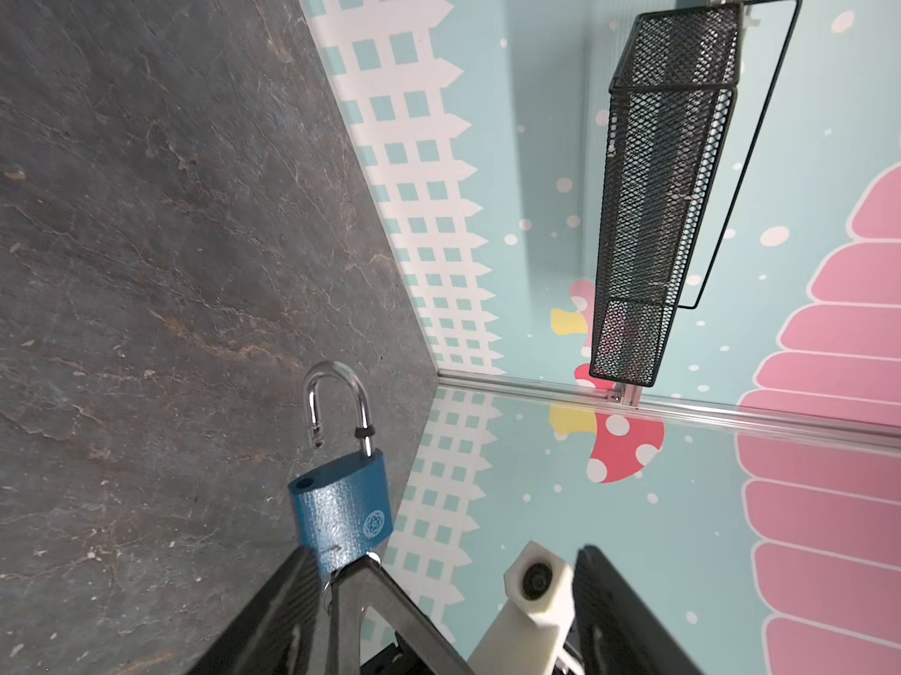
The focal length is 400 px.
How far must you still advance to be level with the padlock at column 339, row 497?
Options: 5 centimeters | 2 centimeters | 10 centimeters
5 centimeters
Measure the sideways offset of the padlock at column 339, row 497 from the jaws.
Options: 4 centimeters right | 4 centimeters left
4 centimeters left
